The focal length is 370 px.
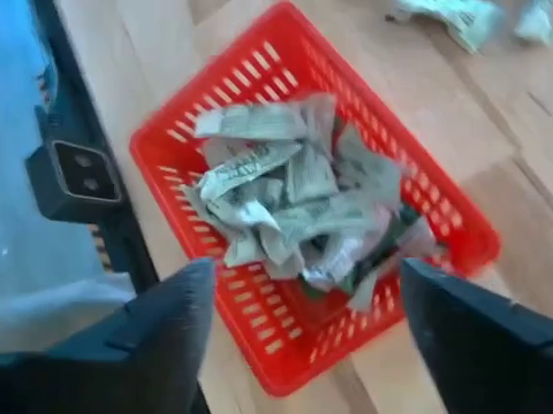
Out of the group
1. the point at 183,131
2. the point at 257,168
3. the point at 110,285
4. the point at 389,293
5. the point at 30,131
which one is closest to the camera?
the point at 389,293

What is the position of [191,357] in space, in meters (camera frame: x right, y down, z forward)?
(-0.020, 0.035, 0.086)

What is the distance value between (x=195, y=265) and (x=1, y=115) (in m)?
1.95

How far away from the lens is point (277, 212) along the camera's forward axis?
192 millimetres

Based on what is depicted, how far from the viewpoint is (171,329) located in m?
0.07

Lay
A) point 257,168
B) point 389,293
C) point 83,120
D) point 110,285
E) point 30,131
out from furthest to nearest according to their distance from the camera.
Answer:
point 30,131, point 110,285, point 83,120, point 257,168, point 389,293

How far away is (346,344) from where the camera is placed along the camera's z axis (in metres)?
0.15

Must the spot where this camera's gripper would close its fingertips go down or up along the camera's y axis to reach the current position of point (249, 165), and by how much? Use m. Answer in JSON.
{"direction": "up", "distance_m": 0.040}

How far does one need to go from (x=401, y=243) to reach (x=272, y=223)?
6.4 centimetres

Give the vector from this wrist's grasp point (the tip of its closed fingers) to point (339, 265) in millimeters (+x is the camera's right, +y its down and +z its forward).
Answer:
(19, 9, 69)

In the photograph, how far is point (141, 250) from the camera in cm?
25.8

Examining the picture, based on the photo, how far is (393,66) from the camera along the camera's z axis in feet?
0.71

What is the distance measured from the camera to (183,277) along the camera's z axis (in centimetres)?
9.2

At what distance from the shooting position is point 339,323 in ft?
0.60

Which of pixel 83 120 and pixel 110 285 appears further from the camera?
pixel 110 285

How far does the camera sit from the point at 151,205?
261 millimetres

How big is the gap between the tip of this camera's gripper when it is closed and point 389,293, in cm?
7.3

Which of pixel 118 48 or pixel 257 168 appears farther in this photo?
pixel 118 48

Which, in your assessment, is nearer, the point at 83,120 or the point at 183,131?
the point at 183,131

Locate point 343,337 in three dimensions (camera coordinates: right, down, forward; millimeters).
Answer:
(29, 56, 161)

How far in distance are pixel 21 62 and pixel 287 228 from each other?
75.63 inches

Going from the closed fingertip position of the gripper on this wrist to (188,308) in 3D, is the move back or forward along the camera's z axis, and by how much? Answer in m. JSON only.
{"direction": "back", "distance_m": 0.026}

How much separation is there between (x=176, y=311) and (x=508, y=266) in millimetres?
172

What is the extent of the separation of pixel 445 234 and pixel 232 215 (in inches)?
4.01

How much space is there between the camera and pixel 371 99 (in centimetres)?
15.9

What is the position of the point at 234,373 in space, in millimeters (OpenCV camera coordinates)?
(-25, 101, 225)

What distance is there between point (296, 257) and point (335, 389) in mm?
81
